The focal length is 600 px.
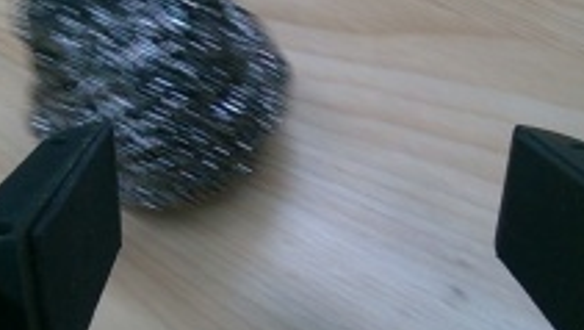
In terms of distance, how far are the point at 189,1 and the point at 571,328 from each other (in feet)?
0.33

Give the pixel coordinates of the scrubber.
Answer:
(150, 67)

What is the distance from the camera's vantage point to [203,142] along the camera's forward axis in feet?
0.45

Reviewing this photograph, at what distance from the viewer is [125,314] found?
5.53 inches

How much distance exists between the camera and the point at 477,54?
0.600 ft

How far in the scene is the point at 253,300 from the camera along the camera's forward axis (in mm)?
143

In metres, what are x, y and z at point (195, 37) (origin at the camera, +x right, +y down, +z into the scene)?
(-0.022, -0.029, 0.133)

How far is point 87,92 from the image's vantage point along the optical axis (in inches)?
5.32

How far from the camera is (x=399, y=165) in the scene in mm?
162

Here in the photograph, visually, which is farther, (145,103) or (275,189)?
(275,189)

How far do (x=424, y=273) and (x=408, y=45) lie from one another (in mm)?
73

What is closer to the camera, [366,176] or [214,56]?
[214,56]

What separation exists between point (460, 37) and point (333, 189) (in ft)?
0.22

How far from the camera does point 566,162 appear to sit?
0.275 feet

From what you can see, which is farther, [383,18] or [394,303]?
[383,18]

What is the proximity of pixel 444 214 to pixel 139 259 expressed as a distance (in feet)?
0.25

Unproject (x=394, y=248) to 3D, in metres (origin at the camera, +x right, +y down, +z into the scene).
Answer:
(0.025, 0.020, 0.150)

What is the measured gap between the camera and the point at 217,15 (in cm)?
13.8
